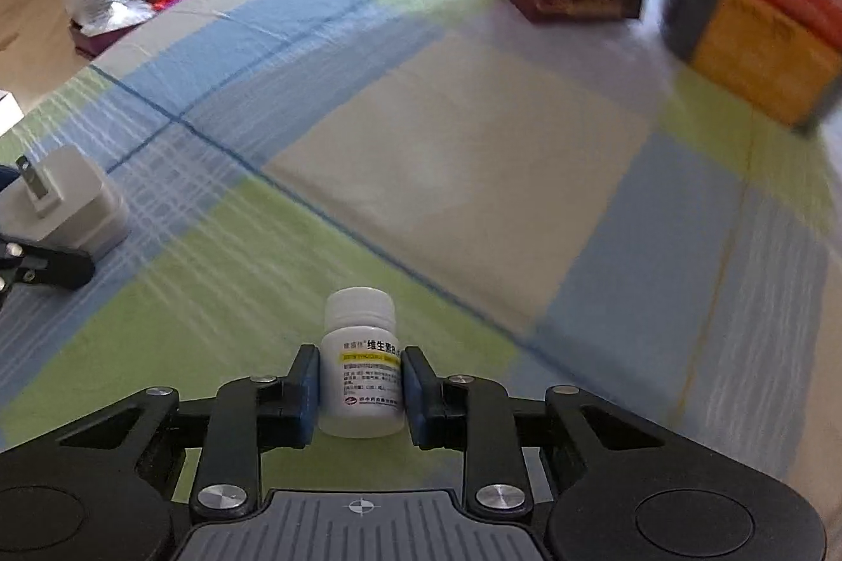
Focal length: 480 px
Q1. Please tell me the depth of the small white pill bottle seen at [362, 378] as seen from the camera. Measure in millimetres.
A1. 115 millimetres.

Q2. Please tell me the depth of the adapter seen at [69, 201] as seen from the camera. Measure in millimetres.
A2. 168 millimetres.

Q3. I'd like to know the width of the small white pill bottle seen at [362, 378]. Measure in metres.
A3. 0.021 metres.

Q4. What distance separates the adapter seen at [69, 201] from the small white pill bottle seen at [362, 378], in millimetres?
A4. 141 millimetres.

